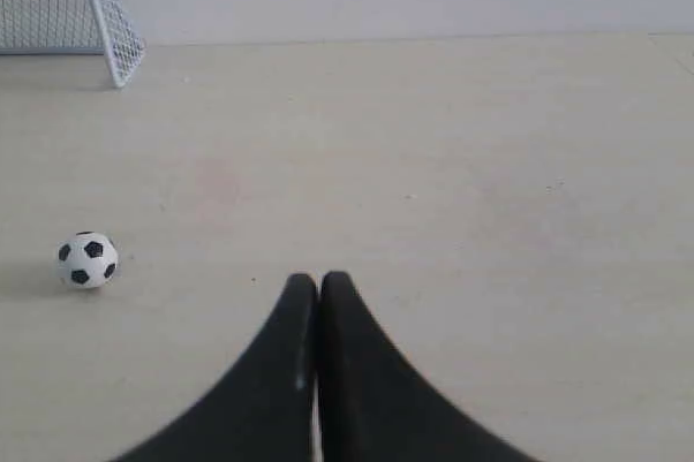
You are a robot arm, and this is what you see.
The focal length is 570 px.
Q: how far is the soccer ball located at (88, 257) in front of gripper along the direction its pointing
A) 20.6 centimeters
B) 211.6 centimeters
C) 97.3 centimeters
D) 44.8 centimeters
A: A) 20.6 centimeters
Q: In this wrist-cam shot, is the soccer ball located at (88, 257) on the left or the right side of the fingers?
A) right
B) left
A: B) left
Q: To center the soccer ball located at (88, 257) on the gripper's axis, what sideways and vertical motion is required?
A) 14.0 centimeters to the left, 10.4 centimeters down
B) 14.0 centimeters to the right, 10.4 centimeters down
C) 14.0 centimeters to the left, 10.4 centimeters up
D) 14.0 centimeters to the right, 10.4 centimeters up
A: A) 14.0 centimeters to the left, 10.4 centimeters down
